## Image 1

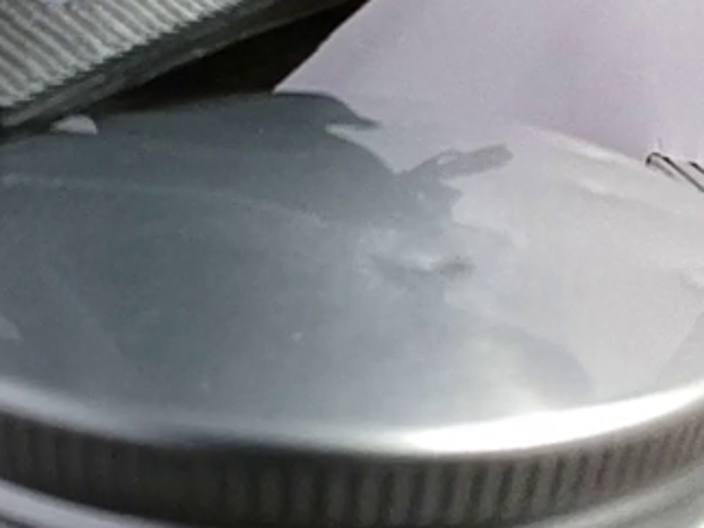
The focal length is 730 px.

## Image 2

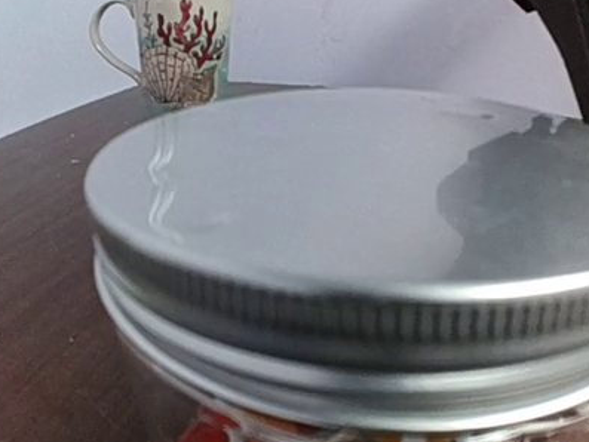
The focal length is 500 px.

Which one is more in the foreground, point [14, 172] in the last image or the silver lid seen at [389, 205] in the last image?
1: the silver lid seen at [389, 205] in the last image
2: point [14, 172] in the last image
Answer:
1
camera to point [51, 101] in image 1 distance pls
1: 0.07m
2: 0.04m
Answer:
1
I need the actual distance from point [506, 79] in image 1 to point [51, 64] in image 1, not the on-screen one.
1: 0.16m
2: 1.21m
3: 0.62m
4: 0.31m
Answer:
3
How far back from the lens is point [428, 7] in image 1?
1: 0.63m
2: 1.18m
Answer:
1
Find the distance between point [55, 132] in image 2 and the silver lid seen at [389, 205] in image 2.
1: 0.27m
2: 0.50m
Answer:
2
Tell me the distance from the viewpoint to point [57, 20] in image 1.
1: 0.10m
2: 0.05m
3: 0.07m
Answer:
3
